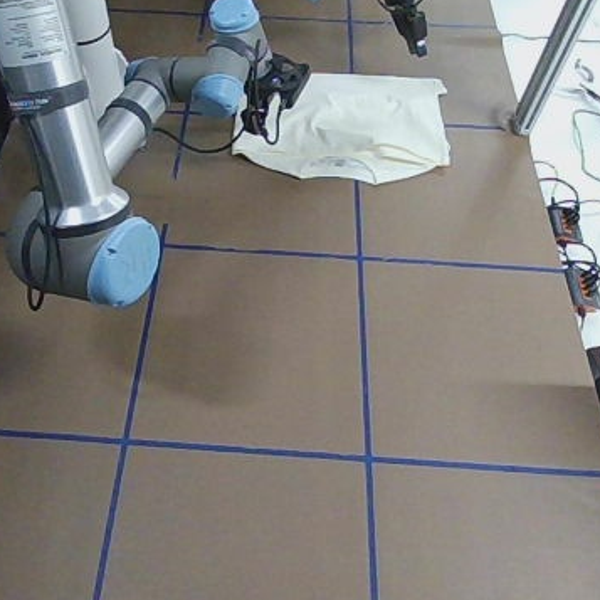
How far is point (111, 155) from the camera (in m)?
0.965
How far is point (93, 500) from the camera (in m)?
0.970
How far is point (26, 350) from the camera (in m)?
1.118
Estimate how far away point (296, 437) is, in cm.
102.5
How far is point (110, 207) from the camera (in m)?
0.755
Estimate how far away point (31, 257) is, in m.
0.803
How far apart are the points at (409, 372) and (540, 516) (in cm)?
29.3
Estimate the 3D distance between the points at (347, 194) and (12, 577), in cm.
93.0
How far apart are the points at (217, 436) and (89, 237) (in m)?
0.443
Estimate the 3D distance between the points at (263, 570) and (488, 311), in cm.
61.9
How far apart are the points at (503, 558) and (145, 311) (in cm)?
71.0
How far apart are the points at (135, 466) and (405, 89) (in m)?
1.074
